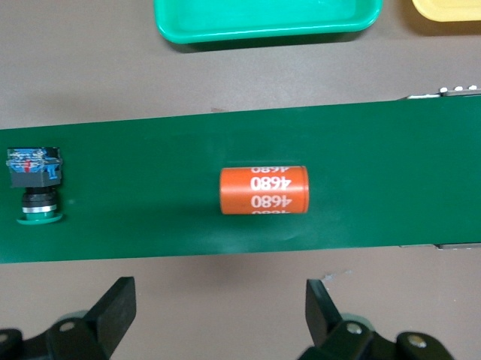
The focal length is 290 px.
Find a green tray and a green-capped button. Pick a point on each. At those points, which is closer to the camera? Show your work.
Green tray: at (262, 19), depth ~ 34.4 cm
Green-capped button: at (34, 184), depth ~ 29.1 cm
Comparison: 29.1 < 34.4
Answer: green-capped button
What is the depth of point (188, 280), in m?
0.394
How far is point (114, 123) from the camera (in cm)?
29.8
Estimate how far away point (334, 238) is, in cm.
30.2
